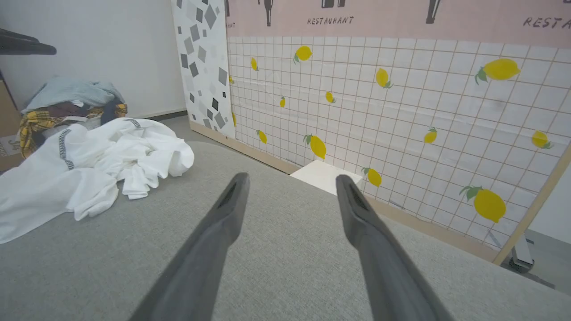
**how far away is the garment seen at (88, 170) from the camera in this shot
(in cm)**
I'd estimate 29.8 cm.

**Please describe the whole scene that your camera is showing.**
Two dark gripper fingers reach out over a grey surface, with a pile of crumpled cloth off to the left. A long upright panel decorated with lemons on a grid runs along the back and right. A pale wall is visible behind the pile.

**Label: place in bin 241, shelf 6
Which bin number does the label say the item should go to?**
The label says it should go to bin 241.

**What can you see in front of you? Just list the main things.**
Crumpled fabric, a patterned panel, a grey surface, gripper fingers.

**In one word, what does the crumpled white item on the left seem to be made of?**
Fabric

